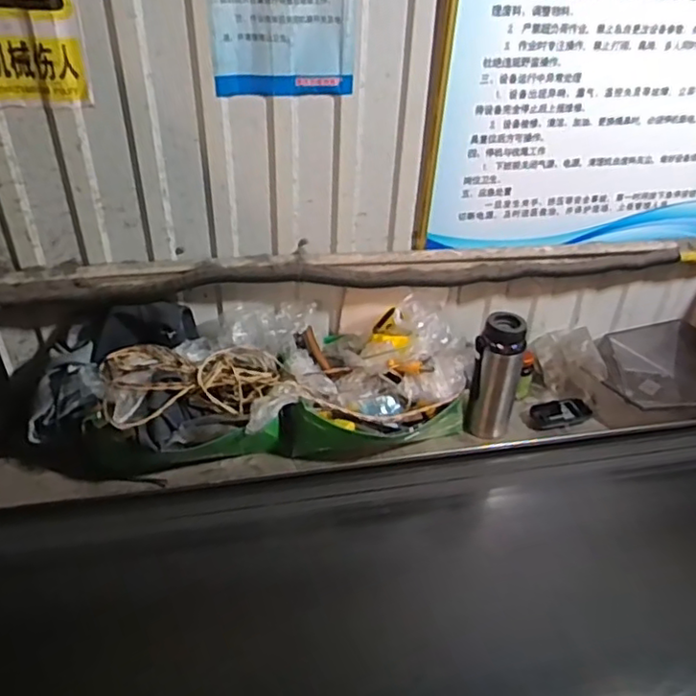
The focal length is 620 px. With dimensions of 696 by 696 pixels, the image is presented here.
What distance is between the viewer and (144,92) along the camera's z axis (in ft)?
2.786

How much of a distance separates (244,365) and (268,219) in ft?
0.814

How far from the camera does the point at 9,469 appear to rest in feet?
3.323

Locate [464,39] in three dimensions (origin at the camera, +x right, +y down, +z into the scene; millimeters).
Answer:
(167, -441, 885)

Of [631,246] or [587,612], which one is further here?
[631,246]

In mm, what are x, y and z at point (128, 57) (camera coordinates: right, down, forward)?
(-290, -386, 820)

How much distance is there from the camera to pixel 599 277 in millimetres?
1161

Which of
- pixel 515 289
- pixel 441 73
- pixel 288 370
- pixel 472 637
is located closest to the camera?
pixel 472 637

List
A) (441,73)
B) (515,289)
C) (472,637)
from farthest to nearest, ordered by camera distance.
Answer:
(515,289), (441,73), (472,637)

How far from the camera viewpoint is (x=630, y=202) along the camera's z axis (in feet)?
3.536

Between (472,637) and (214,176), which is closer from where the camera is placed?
(472,637)

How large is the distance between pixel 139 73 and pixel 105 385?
0.452 m

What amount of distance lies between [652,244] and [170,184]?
82.9cm

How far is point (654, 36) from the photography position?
0.916m

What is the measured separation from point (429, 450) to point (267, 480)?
11.39 inches

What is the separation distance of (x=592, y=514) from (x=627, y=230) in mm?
497

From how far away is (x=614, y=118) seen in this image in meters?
0.991

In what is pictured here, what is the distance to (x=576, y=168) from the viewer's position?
1.034 meters

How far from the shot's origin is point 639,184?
1.062 metres

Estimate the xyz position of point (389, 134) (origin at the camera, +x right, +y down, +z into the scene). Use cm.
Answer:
(6.4, -32.9, 95.4)

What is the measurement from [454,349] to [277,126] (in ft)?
1.511

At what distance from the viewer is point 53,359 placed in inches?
39.89

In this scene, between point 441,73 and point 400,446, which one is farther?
point 400,446
